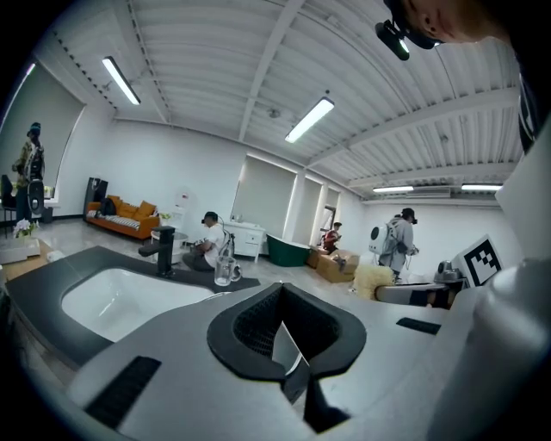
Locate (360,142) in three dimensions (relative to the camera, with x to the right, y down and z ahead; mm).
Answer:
(1431, -1369, 1901)

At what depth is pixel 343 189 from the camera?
14.244 ft

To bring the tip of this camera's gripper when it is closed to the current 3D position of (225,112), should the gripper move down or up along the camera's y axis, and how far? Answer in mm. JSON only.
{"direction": "up", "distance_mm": 2140}

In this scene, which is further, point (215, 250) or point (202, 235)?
point (202, 235)

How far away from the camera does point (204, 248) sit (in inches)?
61.97

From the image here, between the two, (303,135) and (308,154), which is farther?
(308,154)

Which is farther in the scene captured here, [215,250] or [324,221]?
[324,221]

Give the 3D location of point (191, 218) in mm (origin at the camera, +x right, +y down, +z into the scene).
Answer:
(-1984, -27, 2619)

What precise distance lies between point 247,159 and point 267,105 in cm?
156.7

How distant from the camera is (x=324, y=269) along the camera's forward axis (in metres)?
2.75

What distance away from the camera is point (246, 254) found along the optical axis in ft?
8.84

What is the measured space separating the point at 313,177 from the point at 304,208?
1021mm

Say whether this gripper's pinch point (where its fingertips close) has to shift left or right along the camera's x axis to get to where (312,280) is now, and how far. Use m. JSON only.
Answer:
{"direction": "right", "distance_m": 0.651}

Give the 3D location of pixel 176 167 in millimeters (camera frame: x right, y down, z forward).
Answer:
(-2338, -1178, 2380)

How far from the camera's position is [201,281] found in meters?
0.43

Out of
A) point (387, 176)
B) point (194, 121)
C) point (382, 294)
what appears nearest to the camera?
point (382, 294)

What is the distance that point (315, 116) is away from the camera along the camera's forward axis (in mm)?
1490

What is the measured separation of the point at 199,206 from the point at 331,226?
4.04 metres

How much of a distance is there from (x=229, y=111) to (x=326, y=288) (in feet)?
12.57

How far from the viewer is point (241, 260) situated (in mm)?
2715

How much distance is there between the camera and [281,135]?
2579 millimetres

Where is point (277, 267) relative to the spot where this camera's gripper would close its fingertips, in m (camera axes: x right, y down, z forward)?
(-0.050, 1.021, 2.708)

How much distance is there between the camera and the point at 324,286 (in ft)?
7.44

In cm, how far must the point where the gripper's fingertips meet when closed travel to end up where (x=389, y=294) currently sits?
15.9

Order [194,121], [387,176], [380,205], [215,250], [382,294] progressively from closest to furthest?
[382,294] < [215,250] < [194,121] < [387,176] < [380,205]

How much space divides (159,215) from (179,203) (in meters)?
0.64

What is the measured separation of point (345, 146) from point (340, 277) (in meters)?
2.68
